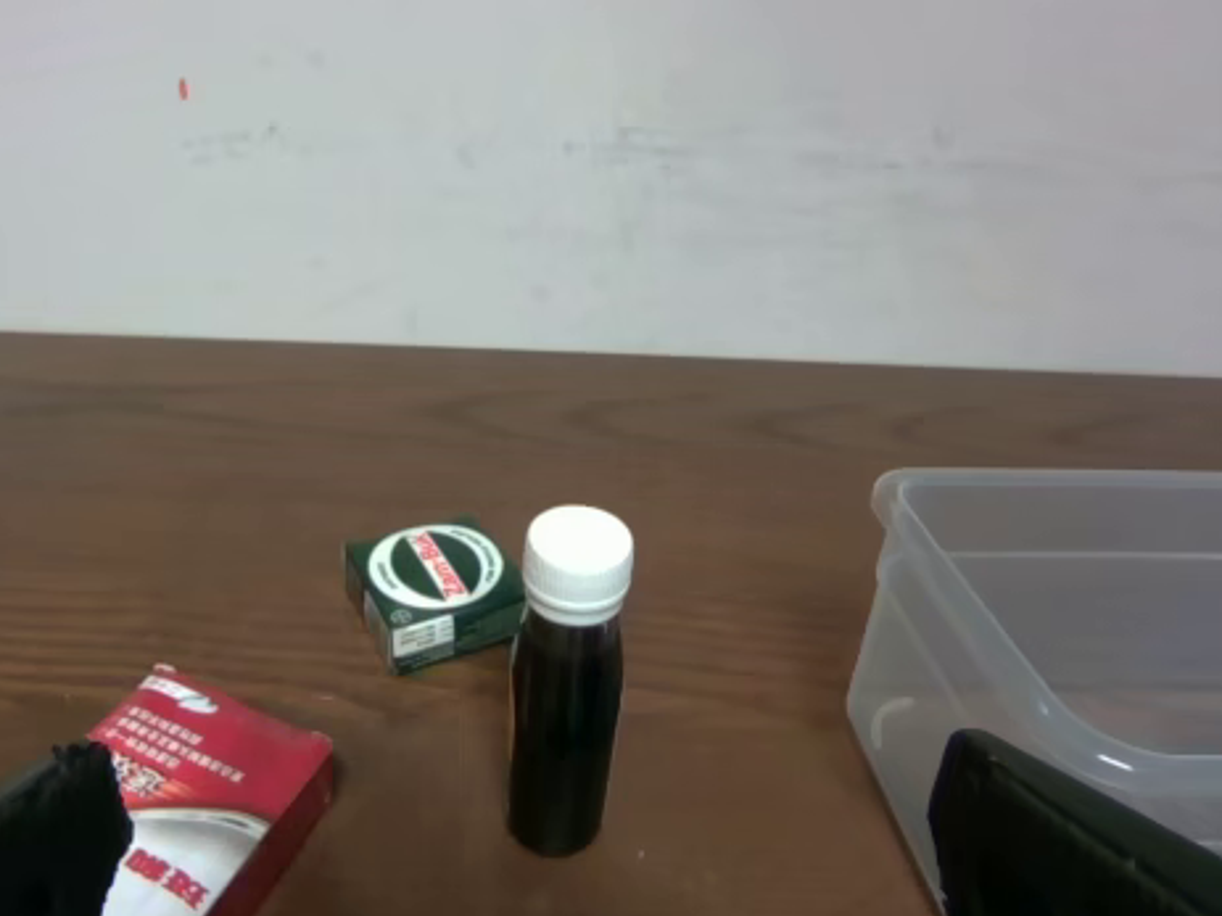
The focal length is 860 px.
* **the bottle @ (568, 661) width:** 32mm.
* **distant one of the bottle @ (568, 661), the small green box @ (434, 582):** The small green box.
